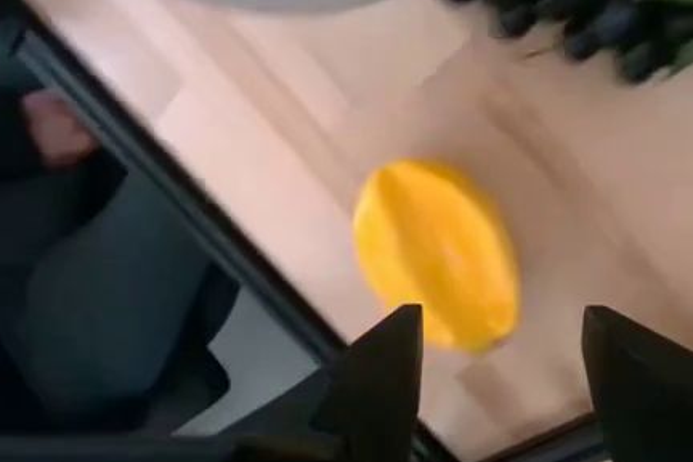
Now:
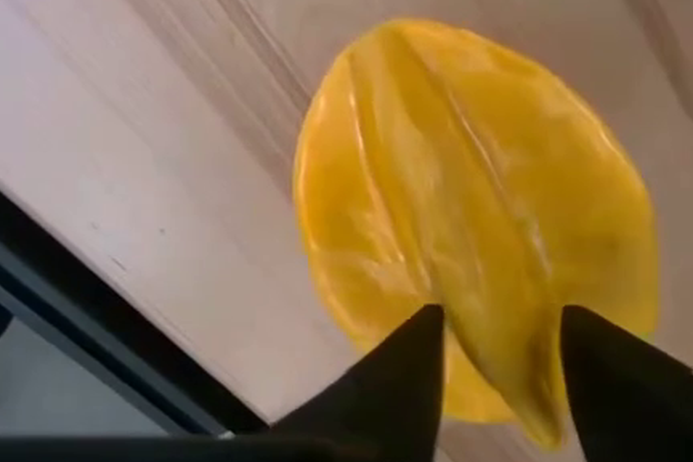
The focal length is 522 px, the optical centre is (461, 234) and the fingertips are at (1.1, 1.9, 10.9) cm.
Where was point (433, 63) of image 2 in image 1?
[403, 181]
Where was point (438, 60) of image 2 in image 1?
[405, 179]
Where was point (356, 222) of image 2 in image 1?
[377, 245]
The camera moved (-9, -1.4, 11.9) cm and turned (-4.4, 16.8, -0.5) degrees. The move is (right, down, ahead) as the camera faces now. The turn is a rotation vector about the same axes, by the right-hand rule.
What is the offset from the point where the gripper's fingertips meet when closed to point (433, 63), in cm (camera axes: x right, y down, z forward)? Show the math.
Same point in image 1: (403, 181)
Lens distortion: small
With the camera's turn undone = (403, 181) rotated by (4.4, -16.8, 0.5) degrees = (237, 133)
Disparity in x = 237 - 433 = -196 px
Pixels from centre = 237 - 461 = -224 px
Depth = (focal length * move right - pixels from centre * move ahead) / disparity = (522 * (-9) - (-224) * 11.9) / (-196) = (-4698 - (-2665.6)) / (-196) = -2032.4 / (-196) = 10.4 cm
Right of the camera = (x - centre x) * depth / focal length = (433 - 461) * 10.4 / 522 = -0.6 cm
Down from the camera = (y - centre y) * depth / focal length = (63 - 234) * 10.4 / 522 = -3.4 cm
From the fingertips = (right, down, depth) - fingertips = (-0.6, -3.4, 10.4) - (1.1, 1.9, 10.9) = (-1.7, -5.3, -0.5) cm
Between the fingers? no
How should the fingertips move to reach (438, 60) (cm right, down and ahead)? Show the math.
Same point in image 1: (405, 179)
Lens distortion: small
With the camera's turn undone = (405, 179) rotated by (4.4, -16.8, 0.5) degrees = (239, 130)
Disparity in x = 239 - 438 = -199 px
Pixels from centre = 239 - 461 = -222 px
Depth = (focal length * move right - pixels from centre * move ahead) / disparity = (522 * (-9) - (-222) * 11.9) / (-199) = (-4698 - (-2641.8)) / (-199) = -2056.2 / (-199) = 10.3 cm
Right of the camera = (x - centre x) * depth / focal length = (438 - 461) * 10.3 / 522 = -0.5 cm
Down from the camera = (y - centre y) * depth / focal length = (60 - 234) * 10.3 / 522 = -3.4 cm
From the fingertips = (right, down, depth) - fingertips = (-0.5, -3.4, 10.3) - (1.1, 1.9, 10.9) = (-1.6, -5.3, -0.6) cm
Between the fingers? no
